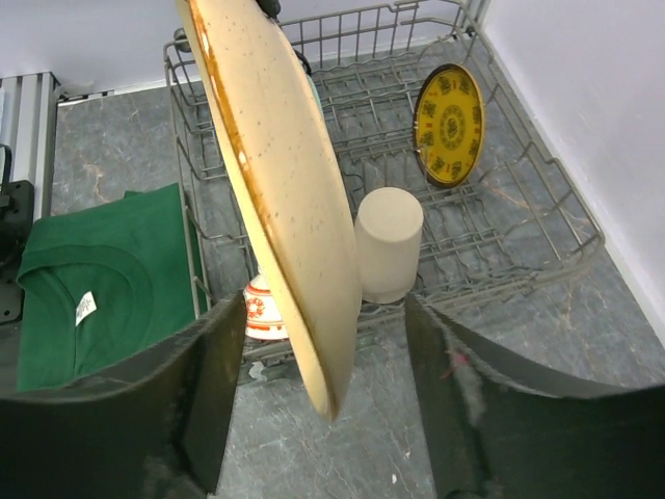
Input: Distance of the tall beige cup seen at (389, 244) from the lens?
a: 0.76 m b: 1.55 m c: 3.17 m d: 0.37 m
Output: d
Input: From the camera's point of view, is the yellow-and-dark patterned plate seen at (449, 125) more than 1 m away?
a: No b: Yes
Output: a
Input: camera to the point at (361, 336) distance pls
a: 0.47 m b: 0.12 m c: 0.24 m d: 0.06 m
Output: a
Input: depth of the point at (592, 106)
a: 0.54 m b: 1.16 m c: 2.52 m
Output: a
Input: Looking at this photo, what's the depth of the point at (557, 40)?
a: 0.57 m b: 0.33 m
Output: a
Input: How far away from the viewer does the point at (430, 169) sit?
a: 1.86 m b: 0.30 m c: 1.02 m d: 0.56 m
Output: d
